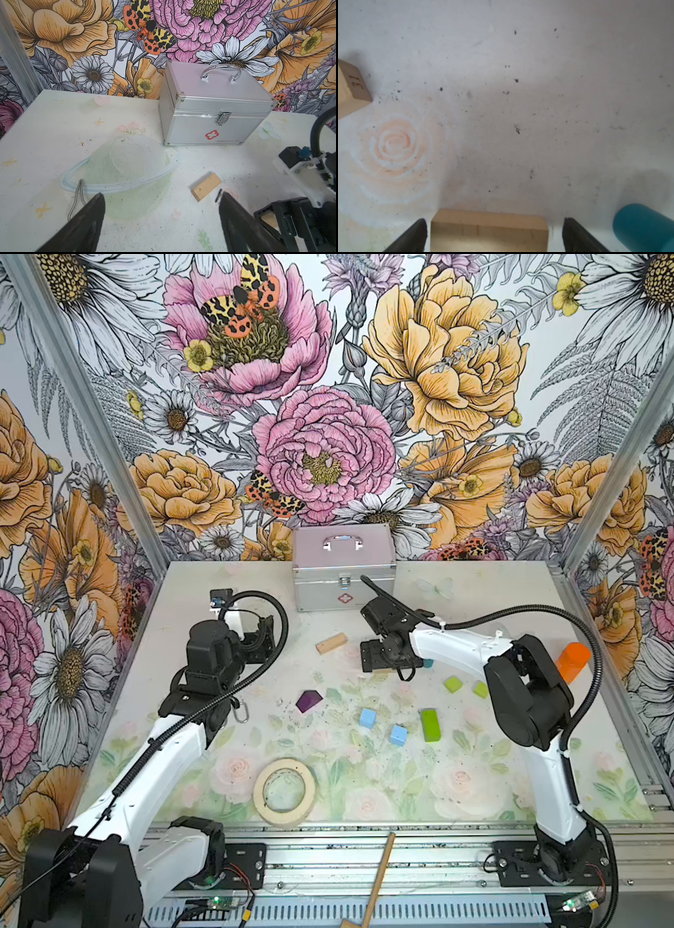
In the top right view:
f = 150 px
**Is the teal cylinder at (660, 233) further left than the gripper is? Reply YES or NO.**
NO

